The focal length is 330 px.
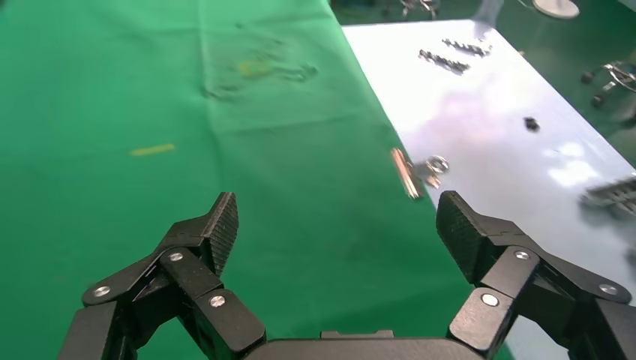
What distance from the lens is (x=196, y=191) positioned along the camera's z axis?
33.2 centimetres

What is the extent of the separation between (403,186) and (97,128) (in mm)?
348

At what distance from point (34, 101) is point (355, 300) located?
0.428 meters

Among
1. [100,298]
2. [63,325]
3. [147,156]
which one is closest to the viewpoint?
[100,298]

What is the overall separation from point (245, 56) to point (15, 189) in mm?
300

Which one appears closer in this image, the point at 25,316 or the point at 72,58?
the point at 25,316

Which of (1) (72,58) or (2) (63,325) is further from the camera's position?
(1) (72,58)

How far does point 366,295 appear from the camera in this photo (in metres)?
0.287

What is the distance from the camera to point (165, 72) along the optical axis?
42.5 cm

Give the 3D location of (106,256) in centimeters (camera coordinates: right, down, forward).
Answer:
(-19.0, 6.5, 28.8)

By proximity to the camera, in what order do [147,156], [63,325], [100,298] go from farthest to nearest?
1. [147,156]
2. [63,325]
3. [100,298]

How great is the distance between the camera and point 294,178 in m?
0.350

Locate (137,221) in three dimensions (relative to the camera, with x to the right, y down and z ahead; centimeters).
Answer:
(-17.3, 3.6, 30.8)

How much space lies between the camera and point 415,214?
337 millimetres

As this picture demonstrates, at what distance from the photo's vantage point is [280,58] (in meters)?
0.459

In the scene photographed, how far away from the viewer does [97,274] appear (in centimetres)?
27.9

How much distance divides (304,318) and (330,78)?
30.9 cm

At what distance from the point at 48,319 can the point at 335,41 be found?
46.3 centimetres

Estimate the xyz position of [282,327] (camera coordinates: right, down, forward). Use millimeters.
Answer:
(-31, 118, 268)

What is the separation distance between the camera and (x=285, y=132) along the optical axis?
385 mm

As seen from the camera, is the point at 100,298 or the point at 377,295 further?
the point at 377,295

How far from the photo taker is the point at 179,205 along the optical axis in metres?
0.322
